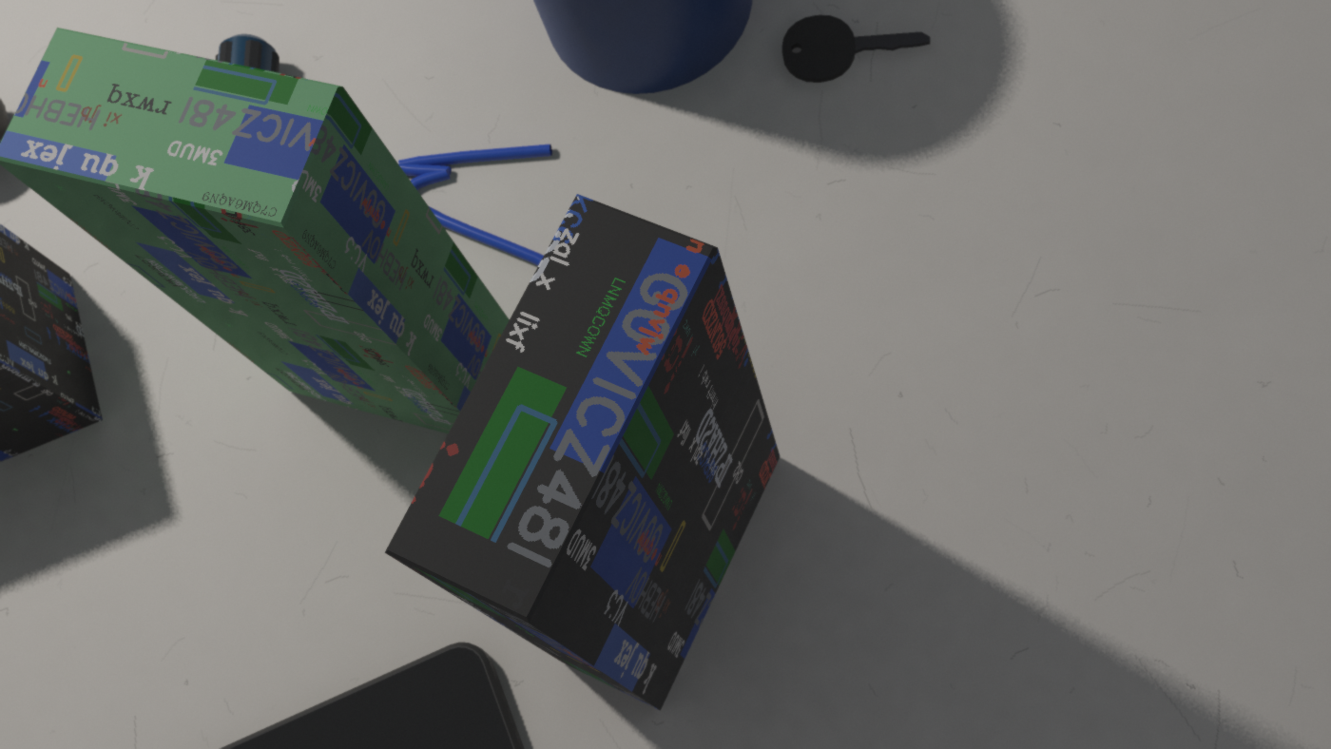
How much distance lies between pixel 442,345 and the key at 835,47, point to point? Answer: Roughly 19.4 cm in a straight line.
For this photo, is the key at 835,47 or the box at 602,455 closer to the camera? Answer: The box is closer to the camera.
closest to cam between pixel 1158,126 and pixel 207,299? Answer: Pixel 207,299 is nearer the lens.
